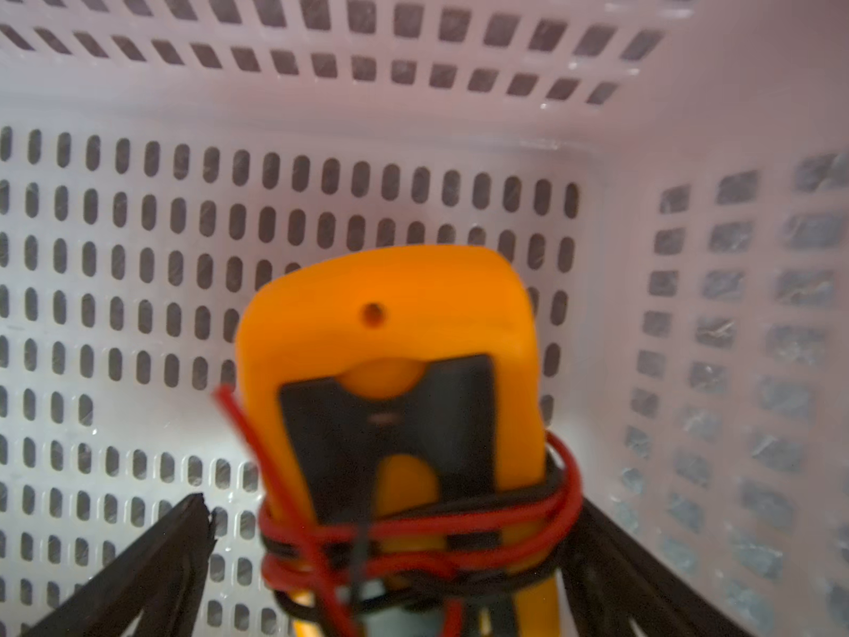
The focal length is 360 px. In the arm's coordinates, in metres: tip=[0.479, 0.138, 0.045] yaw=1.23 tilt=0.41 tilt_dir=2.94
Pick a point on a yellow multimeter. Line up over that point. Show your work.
Yellow multimeter: at (388, 325)
Spot straight below the gripper: (379, 516)
Offset right in the picture: about 0.003 m
Offset up in the picture: about 0.050 m
Picture right, in the arm's axes = (cos(yaw), sin(yaw)) = (cos(1.23), sin(1.23)) = (0.334, 0.942)
Picture up, in the arm's axes = (-sin(yaw), cos(yaw)) = (-0.942, 0.334)
Move = offset right * picture right + offset up * picture up = 0.003 * (0.334, 0.942) + 0.050 * (-0.942, 0.334) = (-0.046, 0.020) m
New position = tip + move = (0.479, 0.138) + (-0.046, 0.020) = (0.433, 0.158) m
Length of the move = sqrt((-0.046)^2 + 0.020^2) = 0.050 m
Lined up before moving (within 0.02 m)? 0.050 >= 0.02, so no
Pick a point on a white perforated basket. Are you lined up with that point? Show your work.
White perforated basket: at (39, 275)
Spot straight below the gripper: (379, 516)
Offset right in the picture: about -0.130 m
Offset up in the picture: about 0.060 m
Picture right, in the arm's axes = (cos(yaw), sin(yaw)) = (cos(1.23), sin(1.23)) = (0.334, 0.942)
Picture up, in the arm's axes = (-sin(yaw), cos(yaw)) = (-0.942, 0.334)
Move = offset right * picture right + offset up * picture up = -0.130 * (0.334, 0.942) + 0.060 * (-0.942, 0.334) = (-0.100, -0.102) m
New position = tip + move = (0.479, 0.138) + (-0.100, -0.102) = (0.379, 0.036) m
Length of the move = sqrt((-0.100)^2 + (-0.102)^2) = 0.143 m
Lined up (within 0.02 m)? 0.143 >= 0.02, so no
